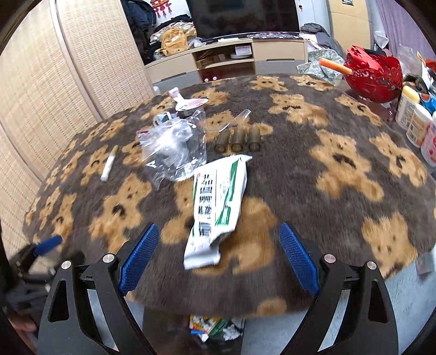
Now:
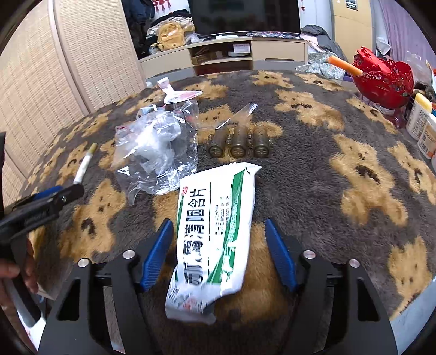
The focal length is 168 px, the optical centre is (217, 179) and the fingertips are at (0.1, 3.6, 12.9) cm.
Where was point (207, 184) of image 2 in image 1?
[214, 171]
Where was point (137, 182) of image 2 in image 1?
[161, 172]
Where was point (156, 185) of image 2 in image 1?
[175, 174]
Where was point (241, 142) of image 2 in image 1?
[239, 140]
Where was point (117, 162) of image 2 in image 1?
[145, 159]
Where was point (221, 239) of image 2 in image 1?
[222, 202]
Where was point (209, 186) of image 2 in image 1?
[215, 172]
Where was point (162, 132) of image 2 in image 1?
[178, 135]
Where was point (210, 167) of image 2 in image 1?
[215, 159]
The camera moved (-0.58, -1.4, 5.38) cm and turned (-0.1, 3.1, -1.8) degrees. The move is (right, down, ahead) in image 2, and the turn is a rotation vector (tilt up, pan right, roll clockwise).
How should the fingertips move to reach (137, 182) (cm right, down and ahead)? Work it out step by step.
Match in image 1: (161, 172)
Lens distortion: too large to triangulate
Estimated depth ~ 14.4 cm
Right of the camera ~ -7.4 cm
Down from the camera ~ 0.3 cm
Offset = (right, down, depth) - fingertips = (-7.4, 0.3, 14.4) - (0.1, 3.6, 12.9) = (-7.5, -3.3, 1.5) cm
Between the fingers? no
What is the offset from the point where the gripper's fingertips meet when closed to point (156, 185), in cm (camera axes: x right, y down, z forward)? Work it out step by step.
Match in image 1: (175, 174)
Lens distortion: small
Without the rotation = (175, 174) rotated by (0.1, -3.1, 1.8) degrees = (165, 172)
Shift in y = 172 - 185 = -13 px
Pixels from centre = 172 - 179 = -7 px
Depth = (focal length * move down - pixels from centre * move ahead) / shift = (168 * (-1.4) - (-7) * 5.38) / (-13) = (-235.2 - (-37.66)) / (-13) = -197.54 / (-13) = 15.2 cm
Right of the camera ~ -5.8 cm
Down from the camera ~ 0.5 cm
Offset = (right, down, depth) - fingertips = (-5.8, 0.5, 15.2) - (0.1, 3.6, 12.9) = (-5.9, -3.1, 2.3) cm
Between the fingers? no
